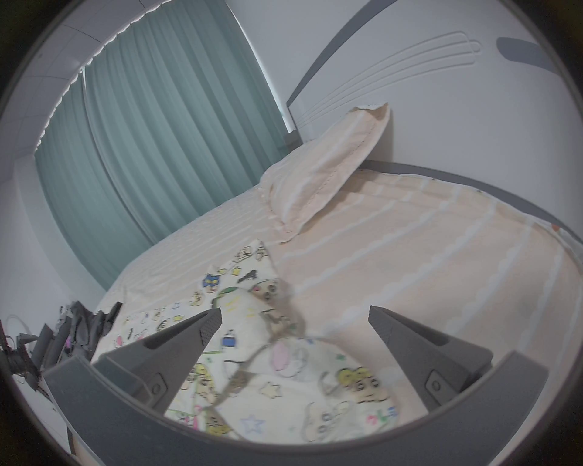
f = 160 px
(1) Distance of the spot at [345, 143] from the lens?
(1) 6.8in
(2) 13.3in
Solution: (2) 13.3in
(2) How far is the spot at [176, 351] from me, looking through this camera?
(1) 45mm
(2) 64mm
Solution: (1) 45mm
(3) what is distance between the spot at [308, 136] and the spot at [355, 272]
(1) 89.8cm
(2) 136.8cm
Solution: (1) 89.8cm
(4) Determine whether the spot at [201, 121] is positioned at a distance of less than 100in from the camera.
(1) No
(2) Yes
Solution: (2) Yes
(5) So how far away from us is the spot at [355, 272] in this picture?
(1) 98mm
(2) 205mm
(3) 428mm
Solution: (2) 205mm
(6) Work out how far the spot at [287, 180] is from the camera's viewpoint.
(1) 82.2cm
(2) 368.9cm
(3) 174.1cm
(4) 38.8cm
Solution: (4) 38.8cm
